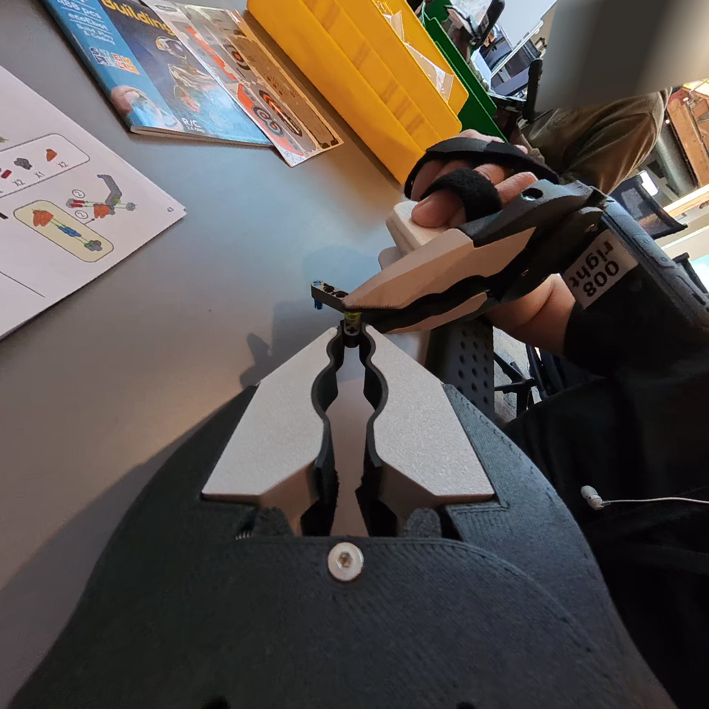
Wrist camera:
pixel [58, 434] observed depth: 122 mm
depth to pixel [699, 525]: 218 mm
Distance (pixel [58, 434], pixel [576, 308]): 486 mm
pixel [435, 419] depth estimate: 82 mm
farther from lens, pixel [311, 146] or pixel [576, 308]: pixel [576, 308]
